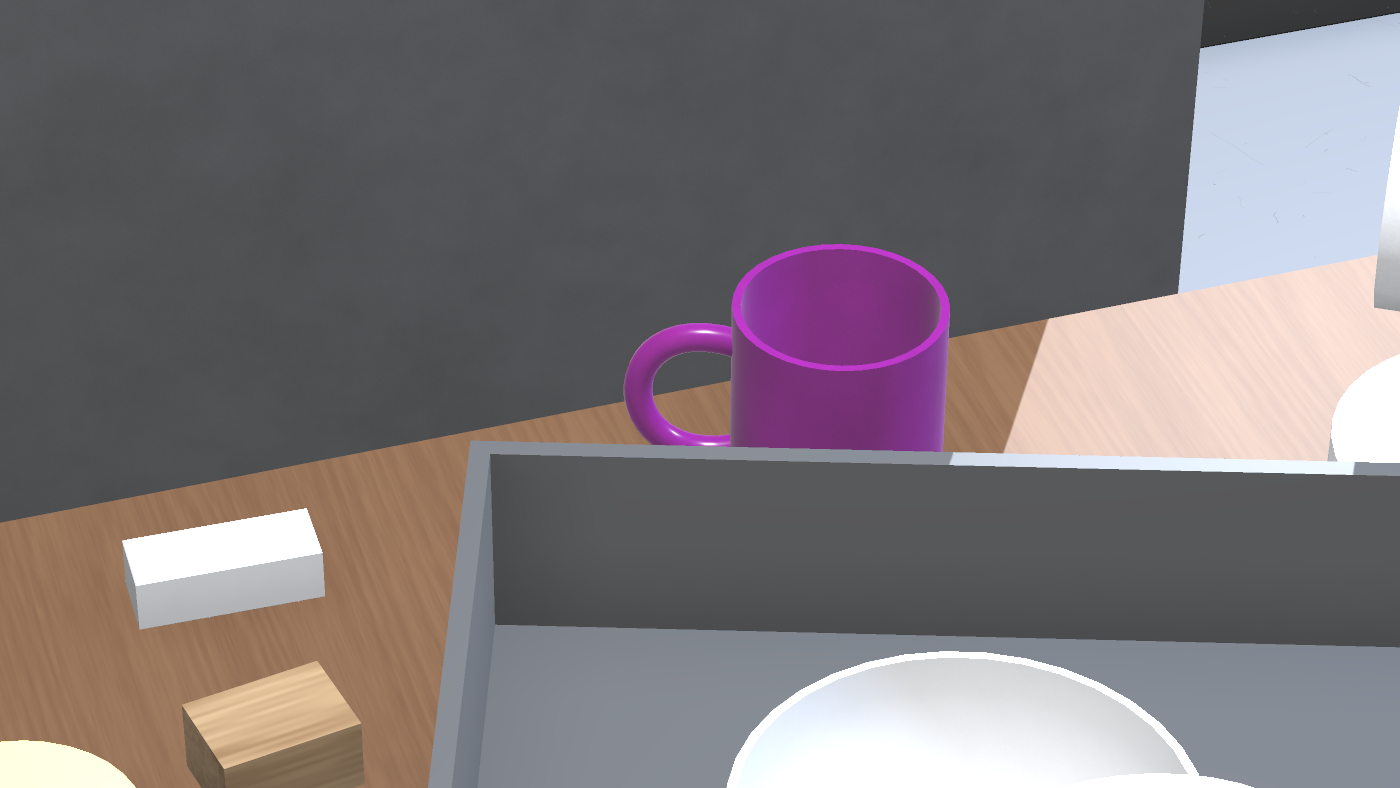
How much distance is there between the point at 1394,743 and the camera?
138.4 centimetres

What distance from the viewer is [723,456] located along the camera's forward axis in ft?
4.55

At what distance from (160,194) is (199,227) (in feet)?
0.09

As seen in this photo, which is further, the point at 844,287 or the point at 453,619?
the point at 844,287

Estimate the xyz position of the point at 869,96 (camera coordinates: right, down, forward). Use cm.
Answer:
(7.6, -13.4, 192.3)

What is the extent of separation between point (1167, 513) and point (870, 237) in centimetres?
59.4

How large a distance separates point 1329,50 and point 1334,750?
1876 millimetres

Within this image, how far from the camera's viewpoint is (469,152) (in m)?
1.87

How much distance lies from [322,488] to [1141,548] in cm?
29.2

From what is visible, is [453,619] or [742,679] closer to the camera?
[453,619]

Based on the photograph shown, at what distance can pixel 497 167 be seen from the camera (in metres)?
1.88

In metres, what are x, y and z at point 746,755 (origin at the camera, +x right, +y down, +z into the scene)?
(0.014, 0.110, 1.299)

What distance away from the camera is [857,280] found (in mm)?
1477

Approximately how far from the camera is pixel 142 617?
4.682 ft

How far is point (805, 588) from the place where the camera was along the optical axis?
1416 millimetres

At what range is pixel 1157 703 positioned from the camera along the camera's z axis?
139.9 cm
